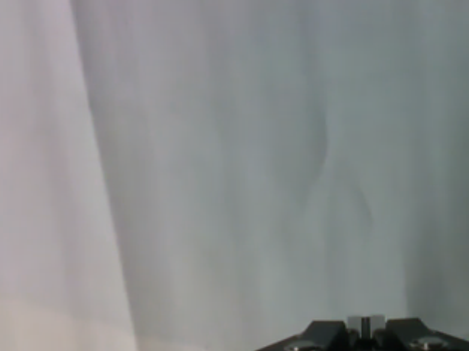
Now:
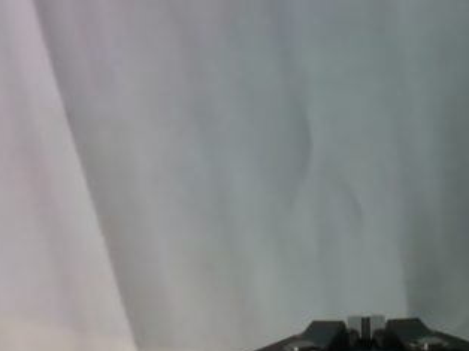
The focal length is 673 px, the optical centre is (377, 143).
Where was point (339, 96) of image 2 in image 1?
[358, 99]
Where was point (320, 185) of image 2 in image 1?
[332, 187]
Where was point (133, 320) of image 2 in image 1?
[136, 310]
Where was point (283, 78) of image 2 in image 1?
[303, 78]
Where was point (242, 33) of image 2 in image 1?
[267, 32]
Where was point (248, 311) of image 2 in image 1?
[251, 308]
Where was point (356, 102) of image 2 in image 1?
[373, 106]
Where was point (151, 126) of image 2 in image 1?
[170, 117]
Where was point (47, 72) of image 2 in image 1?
[72, 58]
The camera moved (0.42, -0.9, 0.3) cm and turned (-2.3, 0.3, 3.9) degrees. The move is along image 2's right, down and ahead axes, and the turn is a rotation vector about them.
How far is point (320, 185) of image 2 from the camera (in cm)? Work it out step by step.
Same point in image 1: (332, 187)
Lens distortion: small
Corrected for the turn = (332, 187) rotated by (2.3, -0.3, -3.9) degrees = (331, 163)
Disparity in y = 163 - 185 = -22 px
Pixels from centre = 163 - 143 = 20 px
Depth = (focal length × move down - pixels from centre × move ahead) / disparity = (673 × (-0.9) - 20 × 0.3) / (-22) = (-605.7 - 6) / (-22) = -611.7 / (-22) = 27.8 cm
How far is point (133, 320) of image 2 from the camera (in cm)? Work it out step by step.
Same point in image 1: (136, 310)
Lens distortion: small
Corrected for the turn = (136, 310) rotated by (2.3, -0.3, -3.9) degrees = (145, 298)
Disparity in y = 298 - 320 = -22 px
Pixels from centre = 298 - 143 = 155 px
Depth = (focal length × move down - pixels from centre × move ahead) / disparity = (673 × (-0.9) - 155 × 0.3) / (-22) = (-605.7 - 46.5) / (-22) = -652.2 / (-22) = 29.6 cm
